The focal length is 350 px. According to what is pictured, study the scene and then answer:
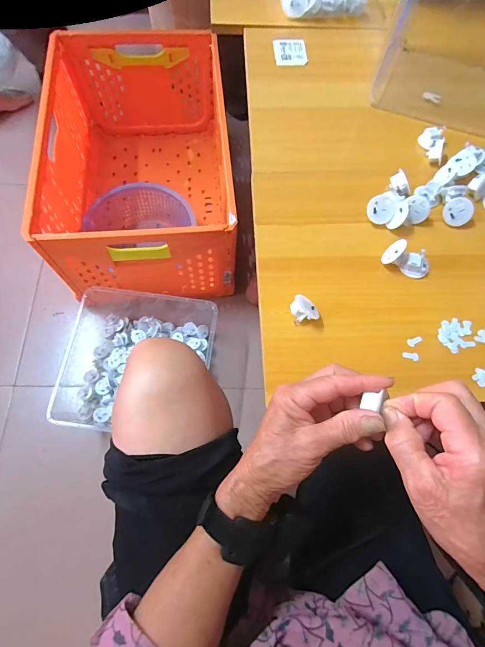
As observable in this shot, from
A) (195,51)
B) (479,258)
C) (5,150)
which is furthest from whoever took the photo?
(5,150)

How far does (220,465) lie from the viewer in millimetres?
349

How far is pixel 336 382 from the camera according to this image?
0.28m

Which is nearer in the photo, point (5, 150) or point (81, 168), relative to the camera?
point (81, 168)

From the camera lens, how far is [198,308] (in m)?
0.88

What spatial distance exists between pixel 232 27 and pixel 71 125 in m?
0.54

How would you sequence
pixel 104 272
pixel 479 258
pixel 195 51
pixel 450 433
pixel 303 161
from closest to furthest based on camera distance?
pixel 450 433, pixel 479 258, pixel 303 161, pixel 104 272, pixel 195 51

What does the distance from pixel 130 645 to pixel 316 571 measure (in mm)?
239

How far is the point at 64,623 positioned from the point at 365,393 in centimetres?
93.8

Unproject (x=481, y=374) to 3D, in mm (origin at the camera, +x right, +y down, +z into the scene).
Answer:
(253, 54, 368)

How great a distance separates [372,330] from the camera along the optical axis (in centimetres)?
38.1

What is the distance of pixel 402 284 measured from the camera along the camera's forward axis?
0.40 metres

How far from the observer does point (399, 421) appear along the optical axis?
26.1 centimetres

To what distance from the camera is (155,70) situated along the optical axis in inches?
38.04

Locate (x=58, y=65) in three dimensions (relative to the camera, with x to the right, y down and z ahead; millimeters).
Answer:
(-435, -611, 822)

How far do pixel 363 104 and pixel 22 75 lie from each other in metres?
1.18

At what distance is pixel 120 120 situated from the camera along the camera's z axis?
106.6 centimetres

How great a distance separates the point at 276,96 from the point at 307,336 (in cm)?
36.4

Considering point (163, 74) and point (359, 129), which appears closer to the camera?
point (359, 129)

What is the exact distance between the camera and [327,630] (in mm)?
310

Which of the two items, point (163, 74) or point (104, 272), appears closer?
point (104, 272)

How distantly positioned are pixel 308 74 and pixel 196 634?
2.250 ft

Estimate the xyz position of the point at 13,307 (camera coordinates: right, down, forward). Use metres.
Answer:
(-0.729, -0.050, 1.104)
